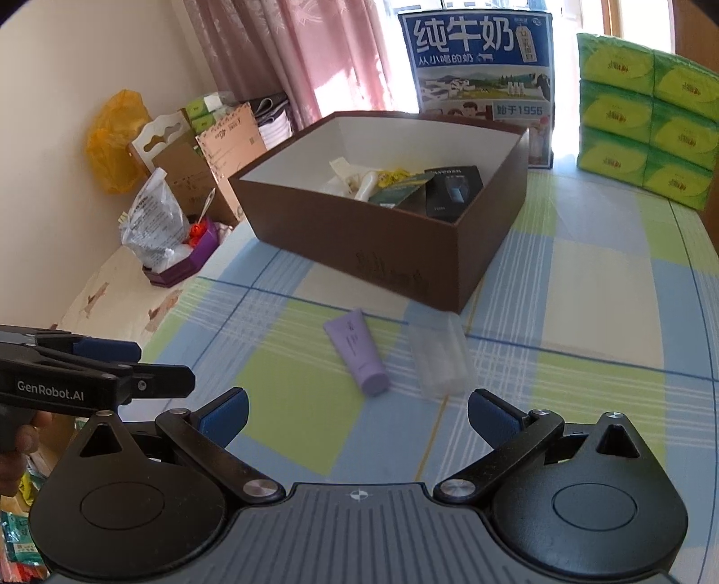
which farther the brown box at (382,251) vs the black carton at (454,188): the black carton
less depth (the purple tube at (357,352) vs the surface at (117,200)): the purple tube at (357,352)
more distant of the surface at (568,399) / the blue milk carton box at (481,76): the blue milk carton box at (481,76)
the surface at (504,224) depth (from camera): 36.5cm
